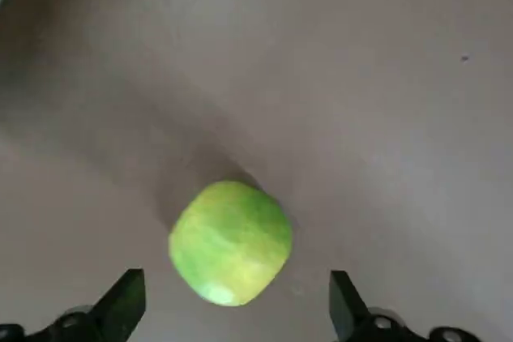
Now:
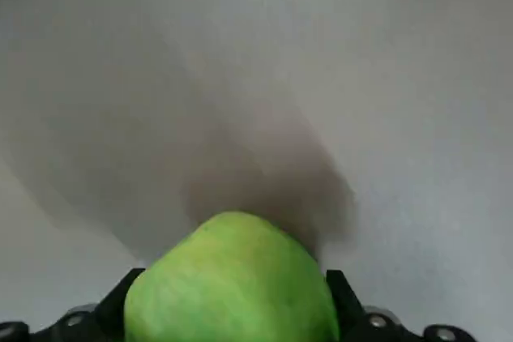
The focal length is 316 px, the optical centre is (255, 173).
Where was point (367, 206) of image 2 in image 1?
[305, 159]
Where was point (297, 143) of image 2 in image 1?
[251, 133]
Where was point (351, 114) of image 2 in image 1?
[278, 107]
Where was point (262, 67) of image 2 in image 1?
[218, 94]
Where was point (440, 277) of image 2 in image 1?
[365, 192]
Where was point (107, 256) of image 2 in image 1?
[153, 239]
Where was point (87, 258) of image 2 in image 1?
[140, 244]
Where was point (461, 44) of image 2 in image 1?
[327, 50]
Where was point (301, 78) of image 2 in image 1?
[242, 94]
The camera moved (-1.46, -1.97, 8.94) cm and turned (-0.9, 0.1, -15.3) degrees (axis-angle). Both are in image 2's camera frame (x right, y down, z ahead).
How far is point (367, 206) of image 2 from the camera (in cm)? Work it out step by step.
Match in image 1: (305, 159)
Lens distortion: small
With the camera's turn undone = (305, 159) rotated by (0.9, -0.1, 15.3) degrees = (307, 168)
Parallax in x = 307 - 367 = -60 px
Pixels from centre = 307 - 255 = 52 px
Depth = (focal length · move right - pixels from centre · move ahead) / parallax = (316 · (-1.46) - 52 · 8.94) / (-60) = (-461.36 - 464.88) / (-60) = -926.24 / (-60) = 15.4 cm
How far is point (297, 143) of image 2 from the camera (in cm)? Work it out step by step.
Match in image 1: (251, 133)
Lens distortion: small
With the camera's turn undone = (251, 133) rotated by (0.9, -0.1, 15.3) degrees = (262, 128)
Parallax in x = 262 - 297 = -35 px
Pixels from centre = 262 - 255 = 7 px
Depth = (focal length · move right - pixels from centre · move ahead) / parallax = (316 · (-1.46) - 7 · 8.94) / (-35) = (-461.36 - 62.58) / (-35) = -523.94 / (-35) = 15.0 cm
